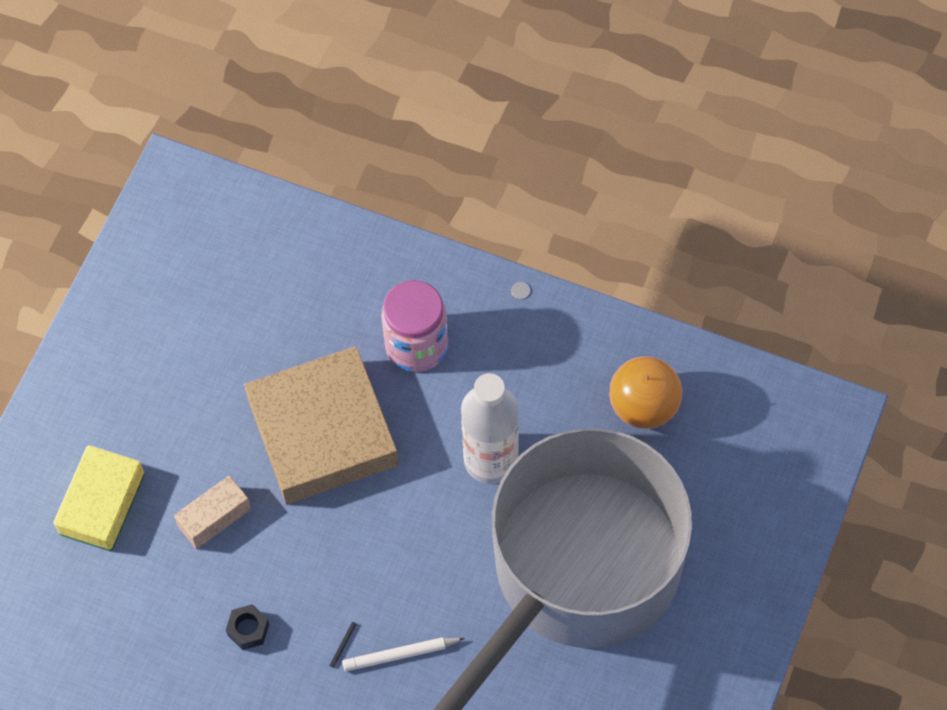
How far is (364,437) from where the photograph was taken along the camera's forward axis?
8.291 feet

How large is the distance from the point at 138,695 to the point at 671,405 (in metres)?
0.63

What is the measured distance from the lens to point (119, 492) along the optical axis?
2513 mm

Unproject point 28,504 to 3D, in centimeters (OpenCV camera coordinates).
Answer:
(-47.1, 15.8, 254.7)

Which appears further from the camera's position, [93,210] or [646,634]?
[93,210]

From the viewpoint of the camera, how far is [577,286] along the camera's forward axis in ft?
8.67

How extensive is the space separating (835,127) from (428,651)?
134.1cm

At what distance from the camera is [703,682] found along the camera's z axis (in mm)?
2453

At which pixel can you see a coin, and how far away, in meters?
(520, 290), 2.641 meters

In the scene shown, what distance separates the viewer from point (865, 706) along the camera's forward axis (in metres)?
3.13

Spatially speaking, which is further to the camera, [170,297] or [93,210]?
[93,210]

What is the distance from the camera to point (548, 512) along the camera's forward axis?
2529 millimetres

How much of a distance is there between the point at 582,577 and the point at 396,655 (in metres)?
0.21

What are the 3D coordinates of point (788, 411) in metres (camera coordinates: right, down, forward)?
(0.338, 0.060, 2.577)

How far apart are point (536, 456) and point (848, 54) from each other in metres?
1.31

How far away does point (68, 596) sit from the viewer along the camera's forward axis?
2.50 metres

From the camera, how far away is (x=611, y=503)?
253.2 cm
